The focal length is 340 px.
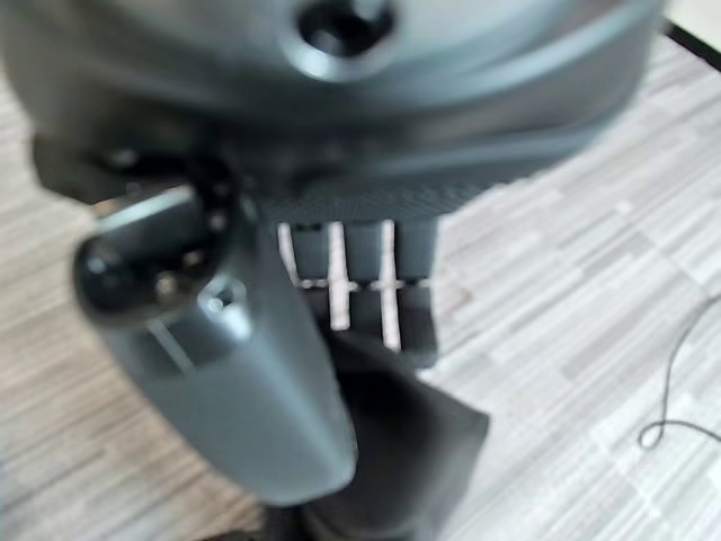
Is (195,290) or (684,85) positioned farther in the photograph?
(684,85)

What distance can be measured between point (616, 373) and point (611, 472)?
170 mm

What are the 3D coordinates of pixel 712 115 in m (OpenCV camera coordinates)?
(0.927, -0.435, 0.870)

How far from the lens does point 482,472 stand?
0.561m

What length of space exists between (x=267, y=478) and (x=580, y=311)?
746mm

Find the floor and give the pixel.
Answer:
(586, 293)

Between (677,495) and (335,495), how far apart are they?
76.4cm

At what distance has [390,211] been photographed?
79mm

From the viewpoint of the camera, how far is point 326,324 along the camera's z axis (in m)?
0.159

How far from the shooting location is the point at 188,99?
43 mm

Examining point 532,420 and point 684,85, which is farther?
point 684,85

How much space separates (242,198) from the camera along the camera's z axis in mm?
60

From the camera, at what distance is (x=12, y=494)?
494 millimetres

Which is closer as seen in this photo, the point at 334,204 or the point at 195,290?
the point at 195,290

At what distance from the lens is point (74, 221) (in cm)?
72.2

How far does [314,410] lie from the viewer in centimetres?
6.7

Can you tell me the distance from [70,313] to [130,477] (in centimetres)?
31.4

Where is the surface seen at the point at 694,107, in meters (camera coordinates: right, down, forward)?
(0.879, -0.455, 0.874)
